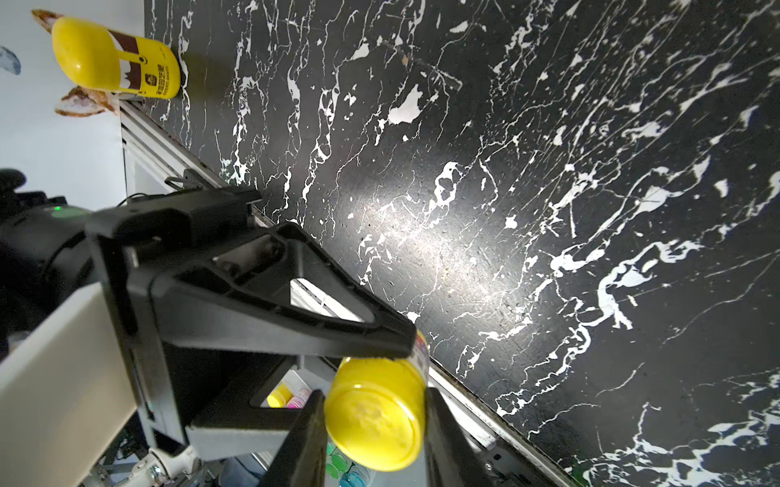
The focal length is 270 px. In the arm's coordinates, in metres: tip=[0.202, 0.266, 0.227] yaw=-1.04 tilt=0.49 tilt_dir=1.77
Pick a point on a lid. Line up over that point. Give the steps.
Lid: pixel (372, 428)
Going straight down, the gripper lands at: (380, 403)
Error right in the image ≈ 0.003 m
Error up in the image ≈ 0.003 m
Image right, in the arm's axes = (cos(yaw), sin(yaw)) = (cos(-1.04), sin(-1.04)) = (0.506, -0.862)
Image up, in the arm's axes = (-sin(yaw), cos(yaw)) = (0.862, 0.506)
Move = error right · image right + error up · image up = 0.003 · (0.506, -0.862) + 0.003 · (0.862, 0.506) = (0.004, -0.001) m
Target = tip + move = (0.202, 0.266) + (0.004, -0.001) = (0.206, 0.265) m
Length of the move = √(0.004² + (-0.001)²) = 0.004 m
Lined up before the move (within 0.02 m)? 0.004 < 0.02, so yes
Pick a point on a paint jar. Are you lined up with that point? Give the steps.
Paint jar: pixel (375, 403)
Going straight down, the gripper lands at: (380, 403)
Error right in the image ≈ 0.003 m
Error up in the image ≈ 0.012 m
Image right, in the arm's axes = (cos(yaw), sin(yaw)) = (cos(-1.04), sin(-1.04)) = (0.506, -0.862)
Image up, in the arm's axes = (-sin(yaw), cos(yaw)) = (0.862, 0.506)
Move = error right · image right + error up · image up = 0.003 · (0.506, -0.862) + 0.012 · (0.862, 0.506) = (0.012, 0.003) m
Target = tip + move = (0.202, 0.266) + (0.012, 0.003) = (0.214, 0.269) m
Length of the move = √(0.012² + 0.003²) = 0.012 m
Lined up (within 0.02 m)? 0.012 < 0.02, so yes
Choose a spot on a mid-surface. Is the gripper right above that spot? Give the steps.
Mid-surface: pixel (524, 161)
Going straight down, the gripper lands at: (380, 403)
Error right in the image ≈ 0.032 m
Error up in the image ≈ 0.072 m
Image right, in the arm's axes = (cos(yaw), sin(yaw)) = (cos(-1.04), sin(-1.04)) = (0.506, -0.862)
Image up, in the arm's axes = (-sin(yaw), cos(yaw)) = (0.862, 0.506)
Move = error right · image right + error up · image up = 0.032 · (0.506, -0.862) + 0.072 · (0.862, 0.506) = (0.078, 0.009) m
Target = tip + move = (0.202, 0.266) + (0.078, 0.009) = (0.280, 0.275) m
Length of the move = √(0.078² + 0.009²) = 0.079 m
Lined up (within 0.02 m)? 0.079 ≥ 0.02, so no
